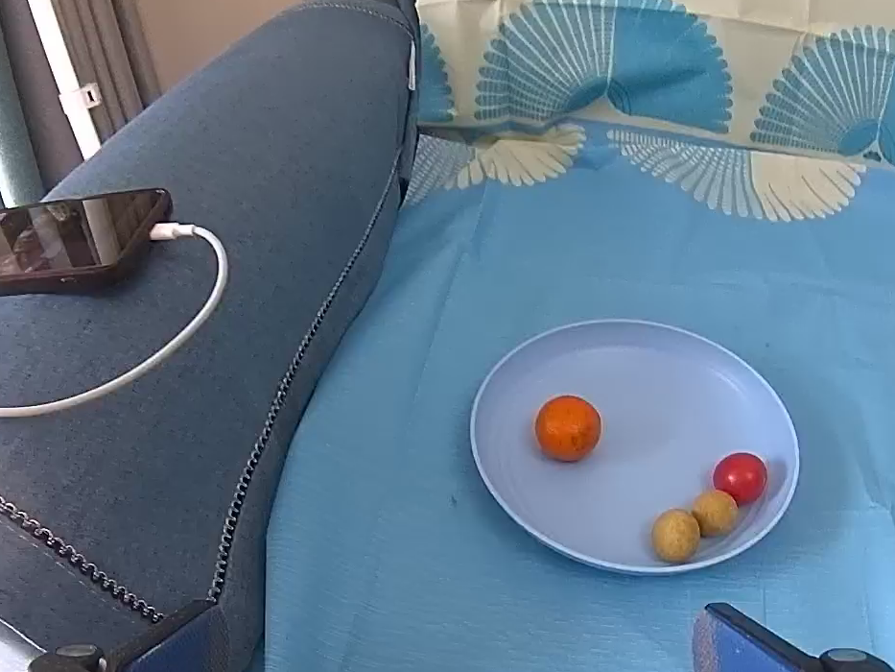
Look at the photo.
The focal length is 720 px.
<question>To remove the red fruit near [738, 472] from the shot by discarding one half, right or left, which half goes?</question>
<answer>right</answer>
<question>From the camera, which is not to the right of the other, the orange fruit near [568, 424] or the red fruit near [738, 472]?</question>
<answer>the orange fruit</answer>
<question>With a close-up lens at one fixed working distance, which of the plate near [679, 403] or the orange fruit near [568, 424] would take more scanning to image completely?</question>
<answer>the plate</answer>
